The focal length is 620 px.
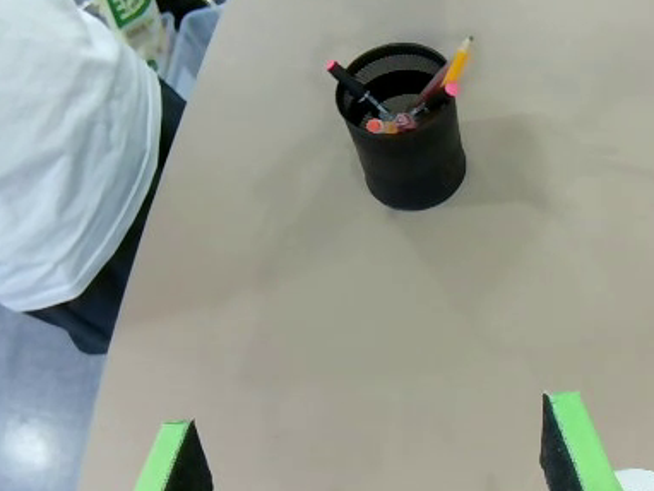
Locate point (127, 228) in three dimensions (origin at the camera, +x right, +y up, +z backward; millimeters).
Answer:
(-233, 20, -700)

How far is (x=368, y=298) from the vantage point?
0.456 meters

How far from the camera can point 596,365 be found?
1.272 feet

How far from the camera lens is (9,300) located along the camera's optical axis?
2.171 ft

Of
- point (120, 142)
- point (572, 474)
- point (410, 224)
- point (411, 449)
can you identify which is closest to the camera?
point (572, 474)

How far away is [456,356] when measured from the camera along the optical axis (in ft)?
1.373

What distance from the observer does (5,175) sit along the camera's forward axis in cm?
55.1

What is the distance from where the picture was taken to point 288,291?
476mm

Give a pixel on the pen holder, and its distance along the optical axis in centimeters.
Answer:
[408, 147], 41.3 centimeters

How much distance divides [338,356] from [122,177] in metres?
0.368

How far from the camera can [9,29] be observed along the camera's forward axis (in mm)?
509

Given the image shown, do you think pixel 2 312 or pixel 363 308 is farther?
pixel 2 312

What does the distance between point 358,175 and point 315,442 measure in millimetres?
216

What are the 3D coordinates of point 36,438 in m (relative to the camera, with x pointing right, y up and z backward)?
(-0.832, -0.545, -1.582)

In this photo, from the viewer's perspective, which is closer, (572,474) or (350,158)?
(572,474)

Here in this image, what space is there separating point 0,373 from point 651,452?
6.056ft

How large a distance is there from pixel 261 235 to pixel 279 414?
0.491ft

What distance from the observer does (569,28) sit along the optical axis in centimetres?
51.9

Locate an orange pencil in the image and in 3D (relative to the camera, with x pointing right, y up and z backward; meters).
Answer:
(459,60), at (0.085, 0.120, -0.384)
